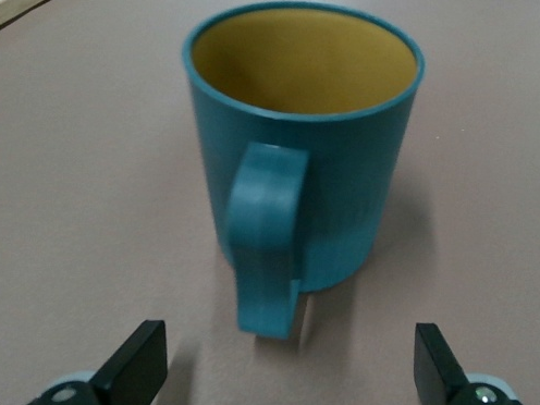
Question: Width of the cup please. No need to be exact.
Answer: About 7 cm.

Question: Check the length of the cup. No need to be exact.
Answer: About 11 cm.

